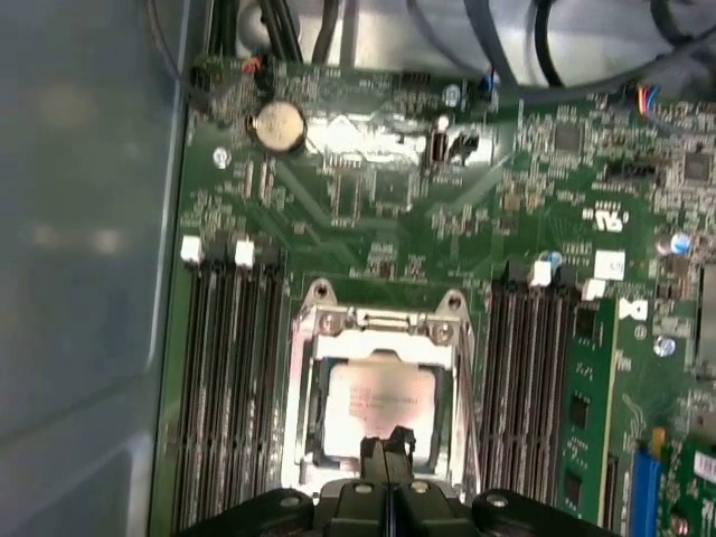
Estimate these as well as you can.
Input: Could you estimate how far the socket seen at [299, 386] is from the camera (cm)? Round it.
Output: 18
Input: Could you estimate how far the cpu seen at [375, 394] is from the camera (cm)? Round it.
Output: 18
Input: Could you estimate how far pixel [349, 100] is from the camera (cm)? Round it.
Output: 19
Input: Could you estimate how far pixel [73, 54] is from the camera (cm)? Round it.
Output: 11
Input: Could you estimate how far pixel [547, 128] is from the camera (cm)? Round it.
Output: 19
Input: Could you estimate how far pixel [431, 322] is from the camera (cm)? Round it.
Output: 18
